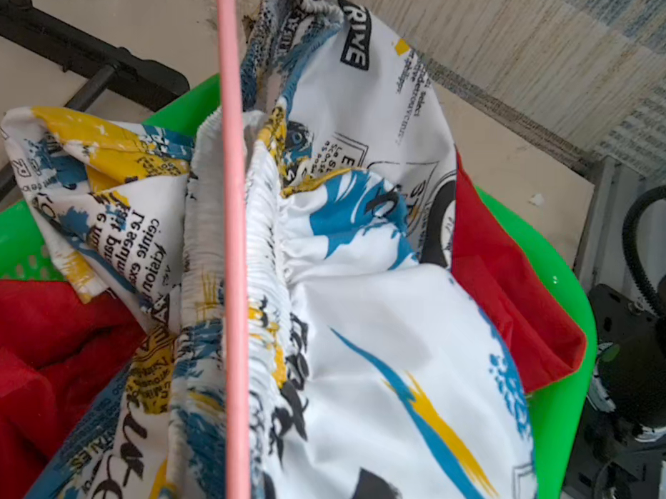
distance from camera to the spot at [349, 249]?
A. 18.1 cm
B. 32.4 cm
A.
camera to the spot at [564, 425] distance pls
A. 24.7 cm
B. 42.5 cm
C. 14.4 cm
A.
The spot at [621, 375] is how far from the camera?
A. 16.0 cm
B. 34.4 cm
B.
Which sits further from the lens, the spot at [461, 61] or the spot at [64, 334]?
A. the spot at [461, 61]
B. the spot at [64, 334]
A.
